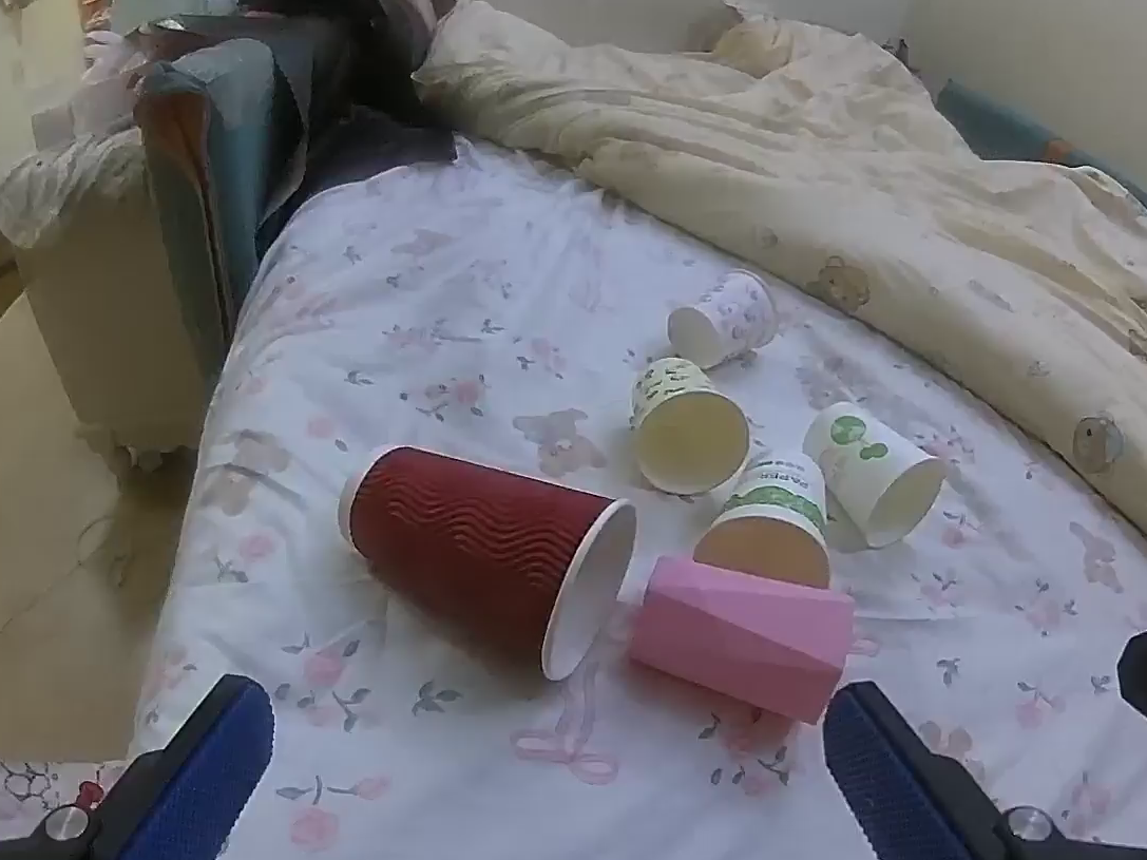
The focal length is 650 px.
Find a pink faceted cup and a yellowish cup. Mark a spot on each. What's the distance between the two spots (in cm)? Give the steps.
Pink faceted cup: at (738, 639), depth ≈ 27.2 cm
Yellowish cup: at (685, 428), depth ≈ 36.8 cm
Offset across the image ≈ 10.2 cm
Depth offset = 36.8 - 27.2 = 9.6 cm
Distance = √(offset across the image² + depth offset²) = √(10.2² + 9.6²) = 14.0 cm
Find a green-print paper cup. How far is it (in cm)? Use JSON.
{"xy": [769, 523], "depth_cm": 30.0}
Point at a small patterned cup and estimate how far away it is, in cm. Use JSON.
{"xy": [722, 320], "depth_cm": 46.5}
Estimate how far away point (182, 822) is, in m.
0.074
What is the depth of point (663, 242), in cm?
64.7
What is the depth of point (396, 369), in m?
0.442
